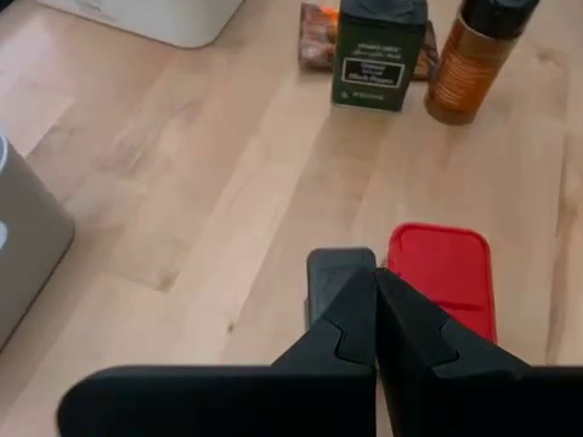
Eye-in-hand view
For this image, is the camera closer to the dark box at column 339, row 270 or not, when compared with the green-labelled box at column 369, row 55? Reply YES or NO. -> YES
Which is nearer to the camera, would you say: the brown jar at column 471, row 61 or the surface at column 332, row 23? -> the brown jar at column 471, row 61
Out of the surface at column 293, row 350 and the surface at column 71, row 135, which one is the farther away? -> the surface at column 71, row 135
